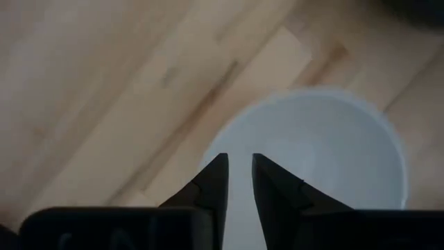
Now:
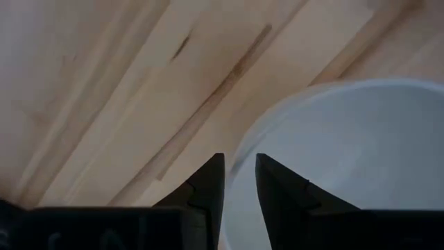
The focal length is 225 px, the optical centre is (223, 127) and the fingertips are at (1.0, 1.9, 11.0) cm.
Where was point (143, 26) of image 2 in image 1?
[138, 61]
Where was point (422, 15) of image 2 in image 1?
[351, 58]
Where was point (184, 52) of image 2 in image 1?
[170, 81]
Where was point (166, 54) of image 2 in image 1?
[155, 81]
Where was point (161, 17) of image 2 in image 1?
[153, 55]
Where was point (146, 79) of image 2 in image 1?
[138, 100]
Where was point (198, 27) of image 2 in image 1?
[181, 63]
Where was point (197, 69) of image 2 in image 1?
[179, 93]
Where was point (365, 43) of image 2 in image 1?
[310, 75]
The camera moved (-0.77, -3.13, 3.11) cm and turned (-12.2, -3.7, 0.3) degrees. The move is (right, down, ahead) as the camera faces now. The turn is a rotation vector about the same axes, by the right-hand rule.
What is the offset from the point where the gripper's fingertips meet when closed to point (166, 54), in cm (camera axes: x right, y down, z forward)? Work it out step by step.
Match in image 1: (155, 81)
Lens distortion: small
With the camera's turn undone = (155, 81) rotated by (12.2, 3.7, -0.3) degrees = (166, 30)
Shift in y = 30 - 54 = -24 px
Pixels from centre = 30 - 127 = -97 px
Depth = (focal length * move down - pixels from centre * move ahead) / shift = (225 * (-3.13) - (-97) * 3.11) / (-24) = (-704.25 - (-301.67)) / (-24) = -402.58 / (-24) = 16.8 cm
Right of the camera = (x - centre x) * depth / focal length = (166 - 223) * 16.8 / 225 = -4.3 cm
Down from the camera = (y - centre y) * depth / focal length = (54 - 127) * 16.8 / 225 = -5.5 cm
Offset = (right, down, depth) - fingertips = (-4.3, -5.5, 16.8) - (1.0, 1.9, 11.0) = (-5.3, -7.4, 5.8) cm
Would closing now pinch that exact spot? no
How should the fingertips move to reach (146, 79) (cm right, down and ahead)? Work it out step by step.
Match in image 1: (138, 100)
Lens distortion: small
With the camera's turn undone = (138, 100) rotated by (12.2, 3.7, -0.3) degrees = (150, 51)
Shift in y = 51 - 79 = -28 px
Pixels from centre = 51 - 127 = -76 px
Depth = (focal length * move down - pixels from centre * move ahead) / shift = (225 * (-3.13) - (-76) * 3.11) / (-28) = (-704.25 - (-236.36)) / (-28) = -467.89 / (-28) = 16.7 cm
Right of the camera = (x - centre x) * depth / focal length = (146 - 223) * 16.7 / 225 = -5.7 cm
Down from the camera = (y - centre y) * depth / focal length = (79 - 127) * 16.7 / 225 = -3.6 cm
Offset = (right, down, depth) - fingertips = (-5.7, -3.6, 16.7) - (1.0, 1.9, 11.0) = (-6.7, -5.5, 5.7) cm
Would closing now pinch that exact spot? no
